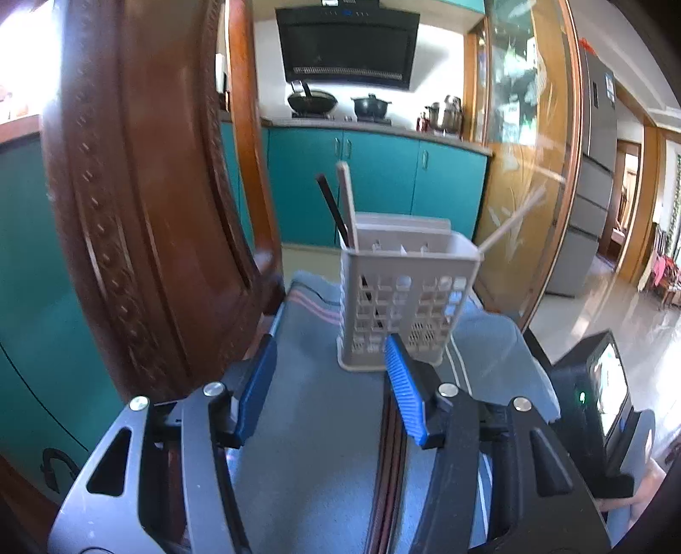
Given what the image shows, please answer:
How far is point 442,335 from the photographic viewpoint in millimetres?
279

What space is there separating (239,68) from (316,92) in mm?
1336

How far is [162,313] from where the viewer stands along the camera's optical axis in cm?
12.8

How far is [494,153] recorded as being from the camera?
1166 millimetres

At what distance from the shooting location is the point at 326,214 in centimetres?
149.7

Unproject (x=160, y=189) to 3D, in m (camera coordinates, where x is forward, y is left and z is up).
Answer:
(0.129, 0.103, 0.051)

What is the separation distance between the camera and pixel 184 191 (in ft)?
0.516

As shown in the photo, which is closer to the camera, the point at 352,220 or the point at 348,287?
the point at 352,220

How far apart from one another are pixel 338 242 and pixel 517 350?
1329mm

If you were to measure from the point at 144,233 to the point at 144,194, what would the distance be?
0.023m

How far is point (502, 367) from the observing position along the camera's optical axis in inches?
11.04

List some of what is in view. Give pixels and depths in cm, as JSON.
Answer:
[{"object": "blue towel", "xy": [315, 425], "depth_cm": 22.5}, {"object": "black chopstick", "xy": [335, 209], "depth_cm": 20.0}, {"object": "white slotted utensil caddy", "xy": [400, 307], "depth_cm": 25.5}]

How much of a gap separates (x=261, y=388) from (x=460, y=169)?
5.028 feet

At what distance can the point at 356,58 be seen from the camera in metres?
1.305

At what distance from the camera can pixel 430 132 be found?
154.6cm

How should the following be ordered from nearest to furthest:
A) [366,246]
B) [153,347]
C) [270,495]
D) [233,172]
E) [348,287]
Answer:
[153,347], [270,495], [348,287], [366,246], [233,172]

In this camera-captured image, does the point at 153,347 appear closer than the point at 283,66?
Yes

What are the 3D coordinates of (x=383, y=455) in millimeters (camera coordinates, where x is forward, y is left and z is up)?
(197, -50, -167)
